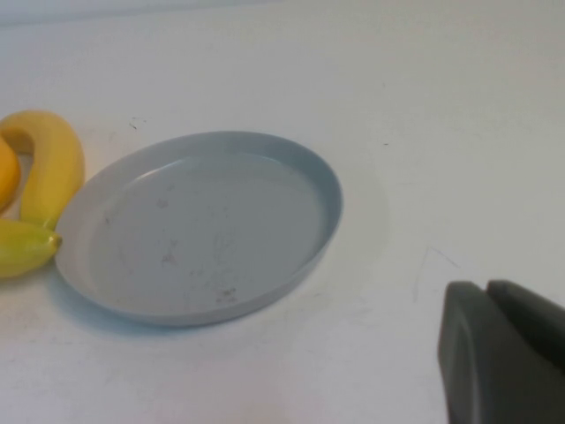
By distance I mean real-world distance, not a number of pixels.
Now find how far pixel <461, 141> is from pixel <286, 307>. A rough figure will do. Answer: 21 cm
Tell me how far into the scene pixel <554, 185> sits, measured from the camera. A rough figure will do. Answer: 36 cm
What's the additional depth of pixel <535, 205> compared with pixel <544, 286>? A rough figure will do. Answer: 5 cm
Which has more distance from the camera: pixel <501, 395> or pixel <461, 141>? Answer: pixel <461, 141>
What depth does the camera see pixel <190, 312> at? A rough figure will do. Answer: 29 cm
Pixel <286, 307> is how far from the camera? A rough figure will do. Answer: 30 cm
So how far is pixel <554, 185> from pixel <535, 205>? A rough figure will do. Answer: 3 cm
